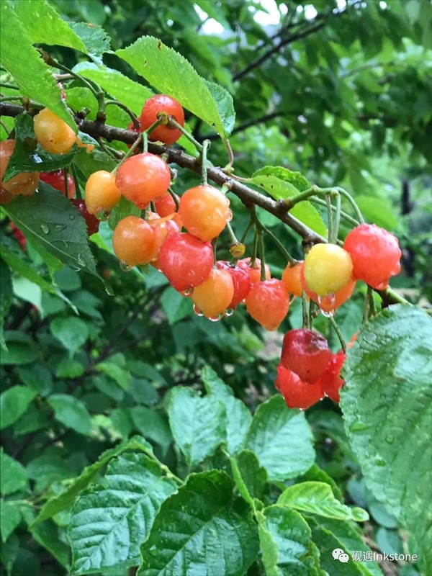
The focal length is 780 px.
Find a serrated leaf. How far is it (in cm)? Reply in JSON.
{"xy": [88, 478], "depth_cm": 28.8}
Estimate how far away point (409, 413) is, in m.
0.19
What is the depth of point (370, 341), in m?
0.20
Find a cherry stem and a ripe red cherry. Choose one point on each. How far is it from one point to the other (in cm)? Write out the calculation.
Cherry stem: pixel (204, 160), depth ~ 20.7 cm
Ripe red cherry: pixel (374, 254), depth ~ 19.6 cm
Difference in the image plane ~ 5.0 cm
Depth difference = 20.7 - 19.6 = 1.1 cm
Straight-line distance = sqrt(difference in the image plane**2 + depth difference**2) = sqrt(5.0**2 + 1.1**2) = 5.1 cm
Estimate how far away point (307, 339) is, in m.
0.22
